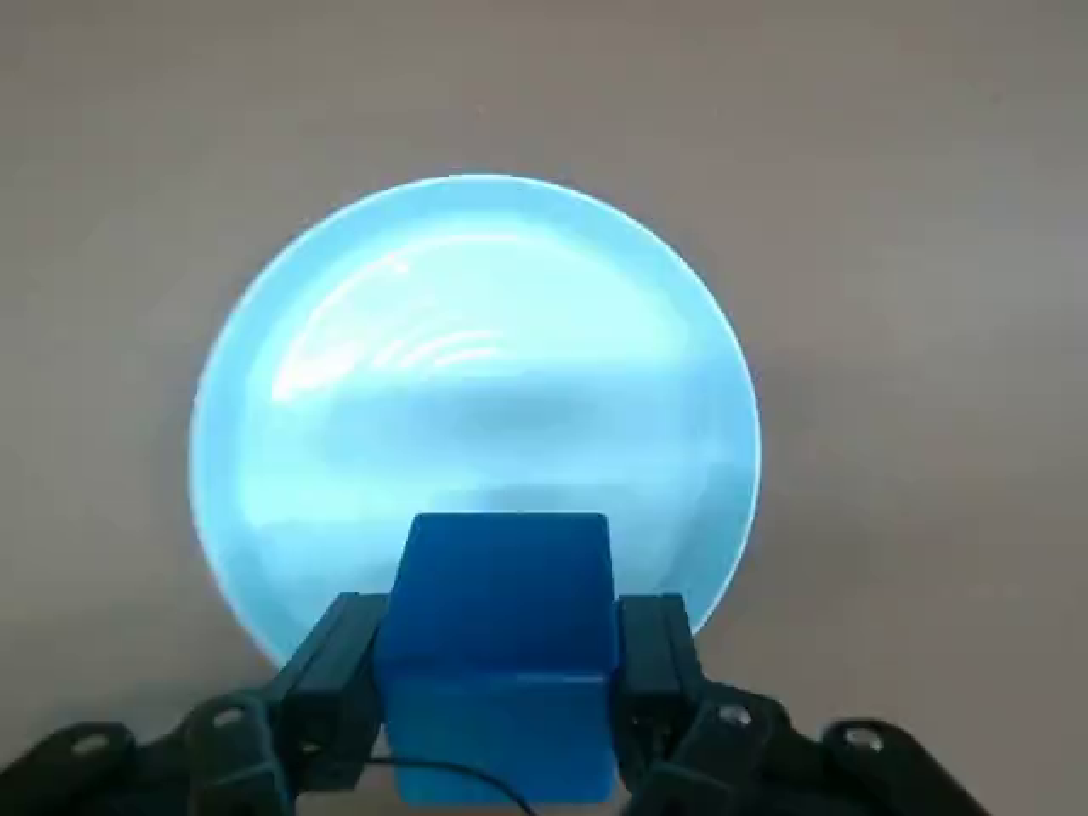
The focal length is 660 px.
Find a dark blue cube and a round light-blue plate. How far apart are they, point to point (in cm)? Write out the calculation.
Dark blue cube: at (510, 655), depth ≈ 11.6 cm
Round light-blue plate: at (476, 368), depth ≈ 22.8 cm
Gap across the image ≈ 6.2 cm
Depth gap = 22.8 - 11.6 = 11.2 cm
Straight-line distance = √(gap across the image² + depth gap²) = √(6.2² + 11.2²) = 12.8 cm
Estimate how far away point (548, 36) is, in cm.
23.1
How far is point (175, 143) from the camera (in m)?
0.213
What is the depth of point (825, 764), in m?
0.092
